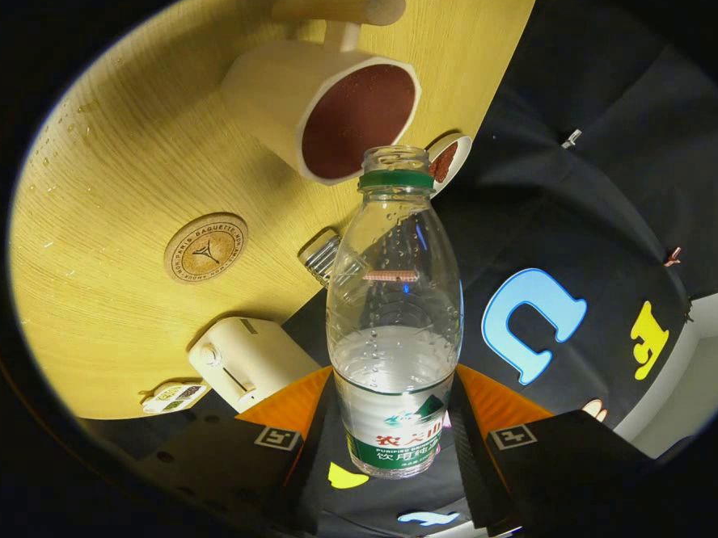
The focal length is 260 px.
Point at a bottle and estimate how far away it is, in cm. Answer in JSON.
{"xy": [394, 312], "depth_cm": 9.6}
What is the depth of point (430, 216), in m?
0.104
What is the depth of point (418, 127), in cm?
40.2
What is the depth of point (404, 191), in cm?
10.0
